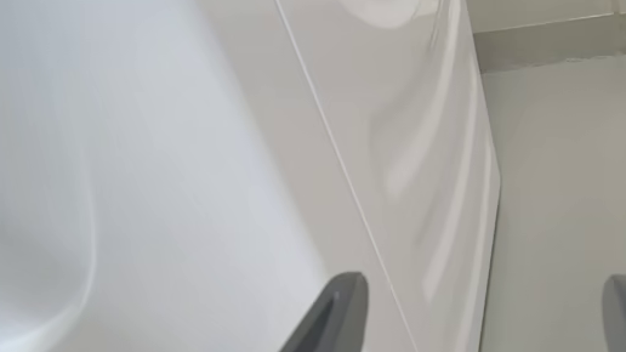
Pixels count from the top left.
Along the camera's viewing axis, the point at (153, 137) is 259 millimetres out.
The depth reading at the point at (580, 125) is 815 millimetres.
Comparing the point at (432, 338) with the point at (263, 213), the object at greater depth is the point at (432, 338).
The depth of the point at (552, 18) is 962 millimetres.
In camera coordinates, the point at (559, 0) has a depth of 1010 millimetres.
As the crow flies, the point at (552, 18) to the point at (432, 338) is 734 millimetres.
